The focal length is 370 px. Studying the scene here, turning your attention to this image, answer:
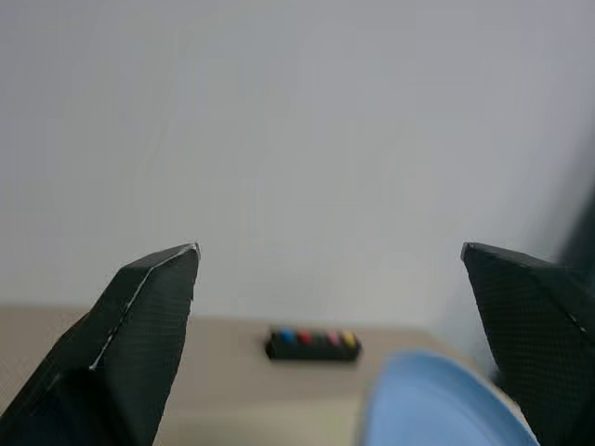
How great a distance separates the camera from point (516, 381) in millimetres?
76

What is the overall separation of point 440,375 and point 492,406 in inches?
1.62

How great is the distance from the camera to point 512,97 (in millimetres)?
764

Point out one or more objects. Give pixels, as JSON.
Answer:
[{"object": "black button box", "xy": [313, 344]}]

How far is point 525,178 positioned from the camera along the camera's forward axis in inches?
32.90

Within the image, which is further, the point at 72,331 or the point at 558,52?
the point at 558,52

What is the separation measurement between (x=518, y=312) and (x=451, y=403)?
0.220 m

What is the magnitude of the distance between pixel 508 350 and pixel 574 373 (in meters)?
0.017

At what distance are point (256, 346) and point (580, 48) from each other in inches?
35.71

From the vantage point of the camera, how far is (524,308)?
0.245 ft

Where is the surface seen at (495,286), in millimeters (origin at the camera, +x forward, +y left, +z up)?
(86, -47, -15)

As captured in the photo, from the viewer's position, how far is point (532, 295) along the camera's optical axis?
0.072m

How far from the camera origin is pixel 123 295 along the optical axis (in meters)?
0.066

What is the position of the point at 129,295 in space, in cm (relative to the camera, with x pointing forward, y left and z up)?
(6.6, 3.0, -1.3)

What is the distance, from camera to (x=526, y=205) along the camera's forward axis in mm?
864

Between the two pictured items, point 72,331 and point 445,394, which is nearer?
point 72,331

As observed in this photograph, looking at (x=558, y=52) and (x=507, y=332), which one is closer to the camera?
(x=507, y=332)

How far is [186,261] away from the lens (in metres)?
0.091
